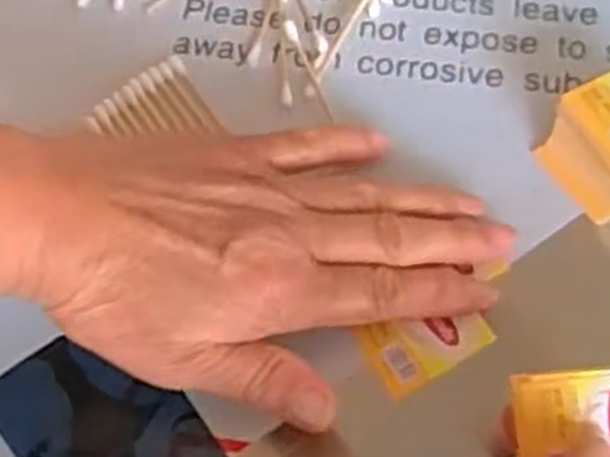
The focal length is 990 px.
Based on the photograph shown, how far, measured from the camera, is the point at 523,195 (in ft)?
1.246

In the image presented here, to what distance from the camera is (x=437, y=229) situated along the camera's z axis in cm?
35.5

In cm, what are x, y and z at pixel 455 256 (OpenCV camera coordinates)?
(5.4, 1.0, 35.6)

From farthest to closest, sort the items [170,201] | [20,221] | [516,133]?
1. [516,133]
2. [170,201]
3. [20,221]

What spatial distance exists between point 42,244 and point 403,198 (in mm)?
130

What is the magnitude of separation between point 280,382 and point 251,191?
6.6 centimetres

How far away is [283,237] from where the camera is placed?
0.329 meters

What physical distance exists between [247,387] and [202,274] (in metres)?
0.040

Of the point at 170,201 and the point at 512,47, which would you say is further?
the point at 512,47

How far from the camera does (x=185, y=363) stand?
31.5 centimetres

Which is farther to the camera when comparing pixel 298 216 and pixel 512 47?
pixel 512 47

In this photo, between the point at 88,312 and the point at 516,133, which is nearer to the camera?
the point at 88,312

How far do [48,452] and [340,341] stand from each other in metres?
0.318

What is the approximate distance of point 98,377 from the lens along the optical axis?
356 mm

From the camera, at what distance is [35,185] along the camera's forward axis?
300 millimetres

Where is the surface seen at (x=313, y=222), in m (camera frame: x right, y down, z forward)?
(0.003, -0.002, 0.344)

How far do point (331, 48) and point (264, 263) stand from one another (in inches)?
5.10

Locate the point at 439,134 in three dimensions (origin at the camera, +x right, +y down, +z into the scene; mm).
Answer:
(53, -37, 394)

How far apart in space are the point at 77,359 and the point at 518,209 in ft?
0.569

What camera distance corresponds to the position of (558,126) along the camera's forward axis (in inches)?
14.90

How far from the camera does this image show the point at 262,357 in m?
0.323

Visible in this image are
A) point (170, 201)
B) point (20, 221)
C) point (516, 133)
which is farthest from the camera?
point (516, 133)

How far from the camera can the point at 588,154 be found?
36.5 cm
